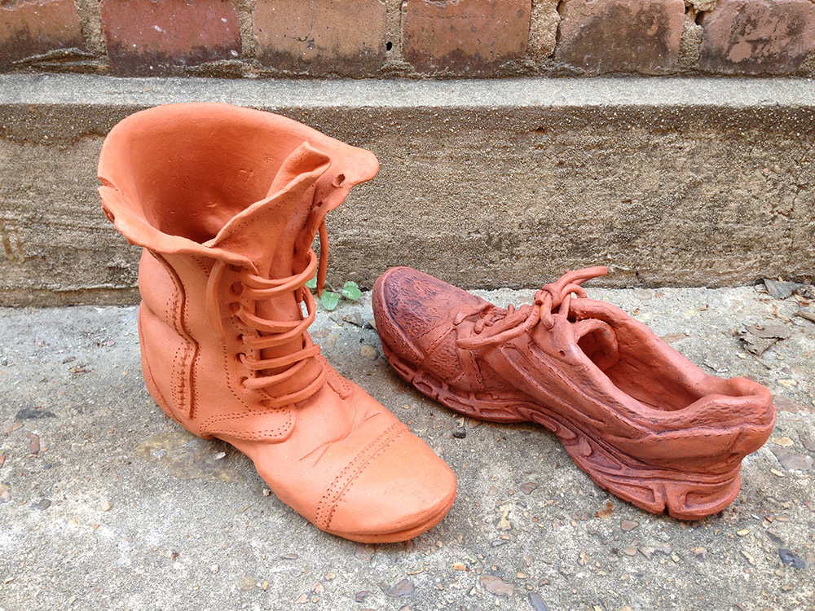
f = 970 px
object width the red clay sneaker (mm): 110
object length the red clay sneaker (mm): 257
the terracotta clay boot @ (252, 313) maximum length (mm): 290
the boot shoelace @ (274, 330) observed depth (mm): 578
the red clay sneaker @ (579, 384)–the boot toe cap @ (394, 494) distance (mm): 135
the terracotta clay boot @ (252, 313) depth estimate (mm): 571
